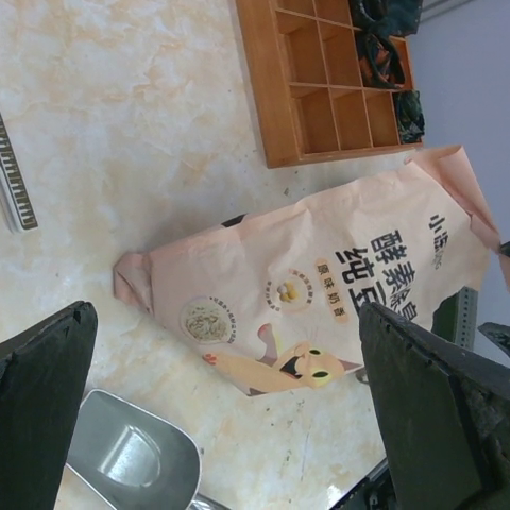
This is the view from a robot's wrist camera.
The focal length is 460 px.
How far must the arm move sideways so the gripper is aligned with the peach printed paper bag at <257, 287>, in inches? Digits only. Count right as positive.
+0.9
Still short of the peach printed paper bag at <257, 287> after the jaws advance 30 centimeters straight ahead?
No.
